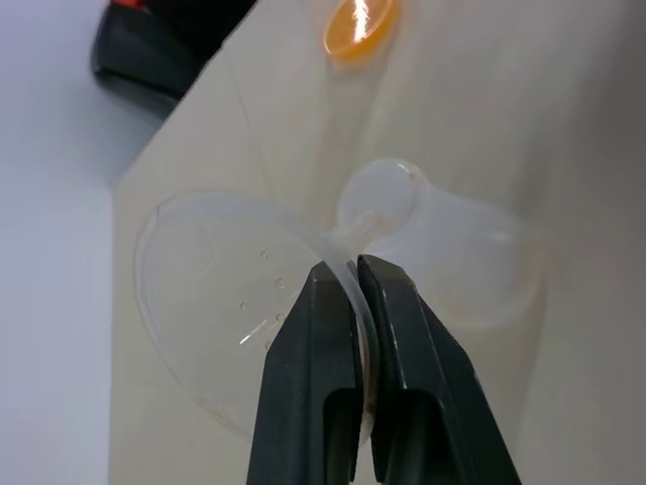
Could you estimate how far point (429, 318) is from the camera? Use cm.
7.0 cm
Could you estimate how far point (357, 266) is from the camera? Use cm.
9.1 cm
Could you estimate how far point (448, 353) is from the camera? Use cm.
6.5 cm
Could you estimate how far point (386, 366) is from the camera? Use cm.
6.5 cm
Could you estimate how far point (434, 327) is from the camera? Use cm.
6.8 cm
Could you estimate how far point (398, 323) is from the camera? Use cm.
6.8 cm
